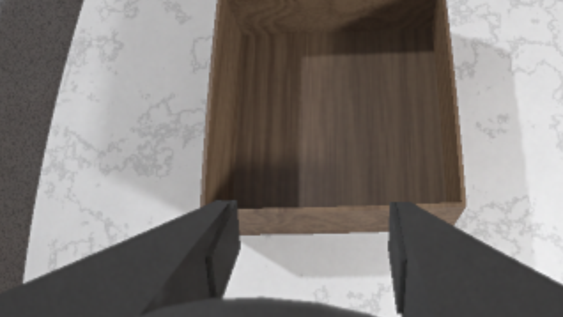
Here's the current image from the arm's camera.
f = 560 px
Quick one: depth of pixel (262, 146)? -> 44.2 cm.
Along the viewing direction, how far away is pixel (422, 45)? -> 44.7 cm.
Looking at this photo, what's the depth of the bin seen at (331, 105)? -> 44.3 cm.
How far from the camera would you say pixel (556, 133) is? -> 40.8 cm.
